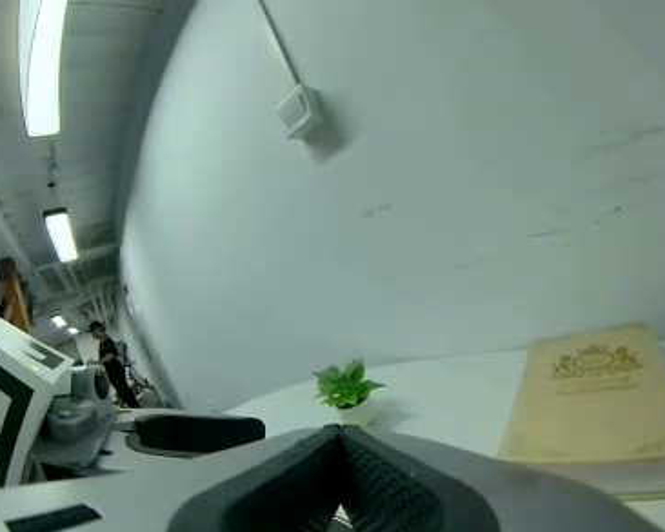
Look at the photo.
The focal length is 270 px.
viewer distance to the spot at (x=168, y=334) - 218cm
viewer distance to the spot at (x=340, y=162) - 58cm
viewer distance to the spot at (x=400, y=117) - 47cm
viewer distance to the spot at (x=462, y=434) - 28cm
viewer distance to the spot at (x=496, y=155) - 38cm
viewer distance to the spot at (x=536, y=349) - 31cm
